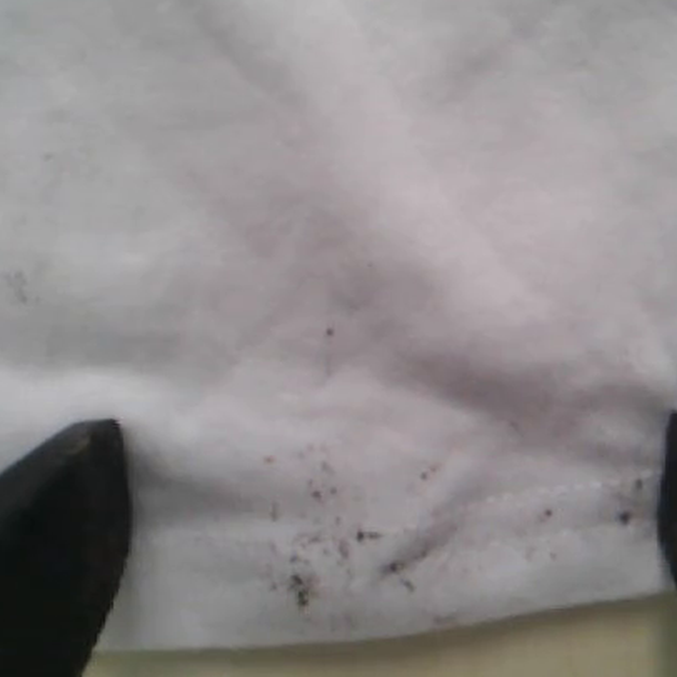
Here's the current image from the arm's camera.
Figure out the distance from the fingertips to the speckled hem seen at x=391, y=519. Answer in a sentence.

The distance separating the speckled hem seen at x=391, y=519 from the fingertips is 0.7 centimetres.

